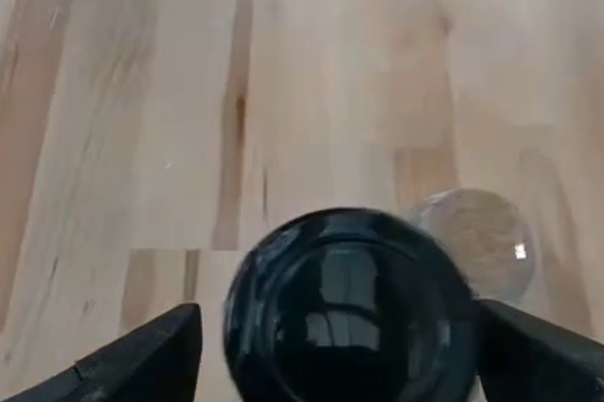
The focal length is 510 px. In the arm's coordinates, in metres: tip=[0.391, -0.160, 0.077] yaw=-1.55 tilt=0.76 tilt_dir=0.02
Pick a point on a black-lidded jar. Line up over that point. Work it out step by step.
Black-lidded jar: at (351, 334)
Spot straight below the gripper: (329, 324)
Offset right in the picture ≈ 0.001 m
Offset up in the picture ≈ -0.006 m
Picture right, in the arm's axes = (cos(yaw), sin(yaw)) = (cos(-1.55), sin(-1.55)) = (0.021, -1.000)
Picture up, in the arm's axes = (-sin(yaw), cos(yaw)) = (1.000, 0.021)
Move = offset right × picture right + offset up × picture up = 0.001 × (0.021, -1.000) + (-0.006) × (1.000, 0.021) = (-0.006, -0.001) m
Goal = tip + move = (0.391, -0.160) + (-0.006, -0.001) = (0.385, -0.161) m
Length of the move = √((-0.006)² + (-0.001)²) = 0.006 m
Already lined up (within 0.02 m)? 0.006 < 0.02, so yes
